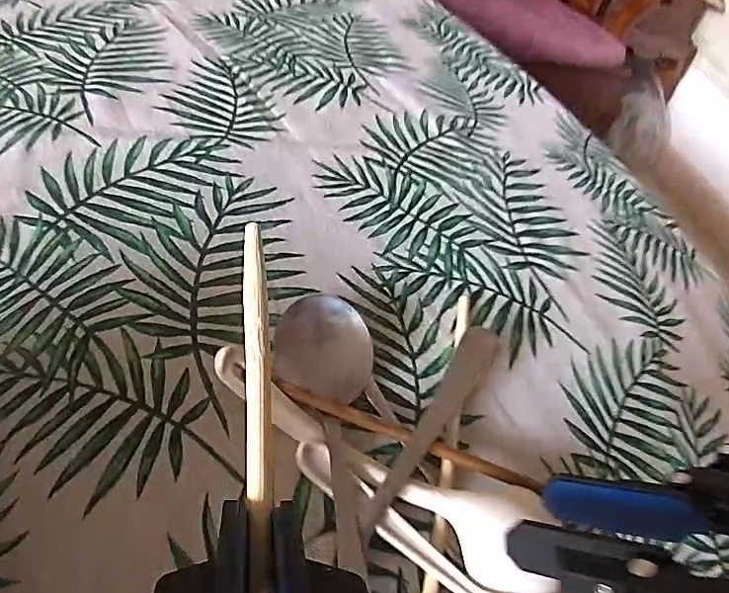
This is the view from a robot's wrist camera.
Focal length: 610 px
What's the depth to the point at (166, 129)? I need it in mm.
335 millimeters.
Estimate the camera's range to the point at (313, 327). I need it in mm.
262 millimeters.
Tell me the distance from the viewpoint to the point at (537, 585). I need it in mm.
203 millimeters.
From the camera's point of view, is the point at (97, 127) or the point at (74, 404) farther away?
The point at (97, 127).
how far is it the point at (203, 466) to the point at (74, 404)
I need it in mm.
57 millimeters.
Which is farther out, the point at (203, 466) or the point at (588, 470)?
The point at (588, 470).
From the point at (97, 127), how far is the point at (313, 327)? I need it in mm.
183 millimeters.
